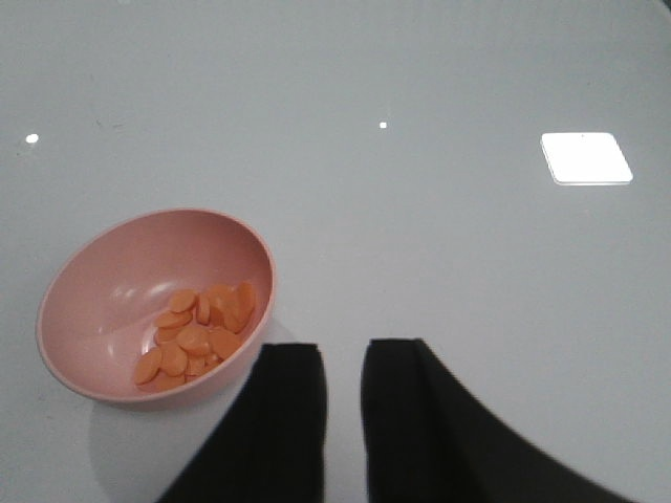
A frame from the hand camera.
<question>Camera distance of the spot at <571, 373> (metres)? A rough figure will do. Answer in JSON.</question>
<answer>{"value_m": 0.32}</answer>
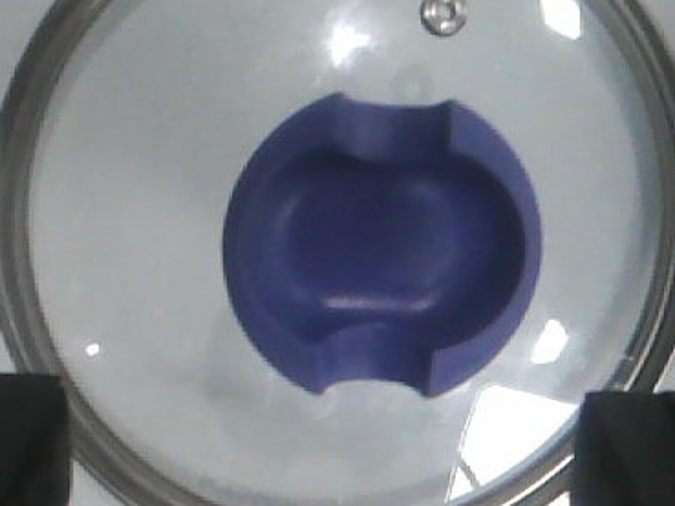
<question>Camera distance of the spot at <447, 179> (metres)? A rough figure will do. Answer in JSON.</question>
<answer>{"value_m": 0.18}</answer>
